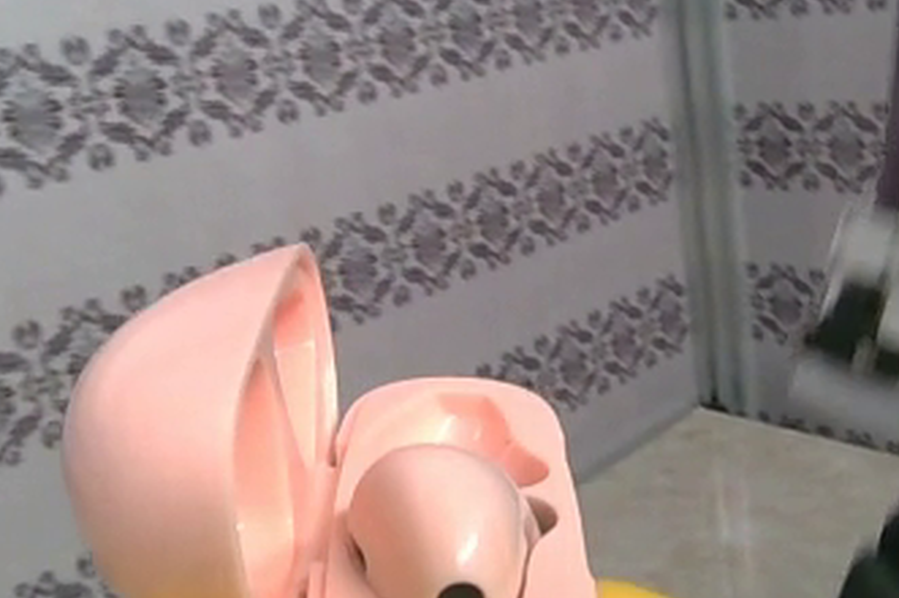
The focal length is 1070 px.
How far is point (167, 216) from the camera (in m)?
0.59
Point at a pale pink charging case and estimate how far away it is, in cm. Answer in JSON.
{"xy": [210, 468], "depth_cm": 6.6}
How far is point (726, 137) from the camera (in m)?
0.86
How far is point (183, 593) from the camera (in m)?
0.07
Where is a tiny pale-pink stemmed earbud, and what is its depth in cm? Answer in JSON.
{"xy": [441, 528], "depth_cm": 7.1}
